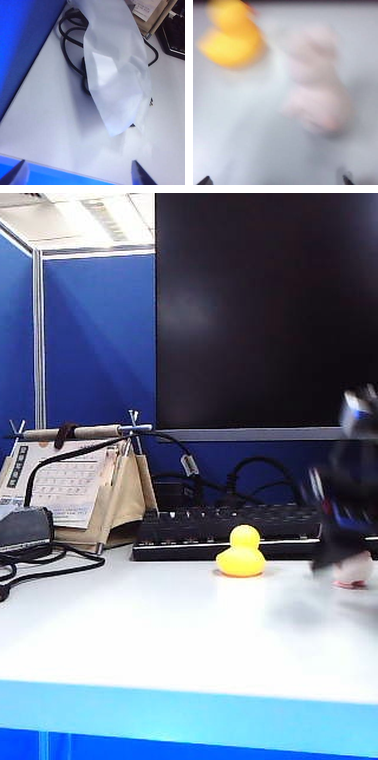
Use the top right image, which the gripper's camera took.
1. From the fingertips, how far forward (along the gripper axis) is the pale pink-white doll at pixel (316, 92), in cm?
Around 3 centimetres forward.
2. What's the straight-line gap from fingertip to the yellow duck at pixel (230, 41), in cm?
I estimate 11 centimetres.
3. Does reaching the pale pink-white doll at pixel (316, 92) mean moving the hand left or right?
Pretty sure it's right.
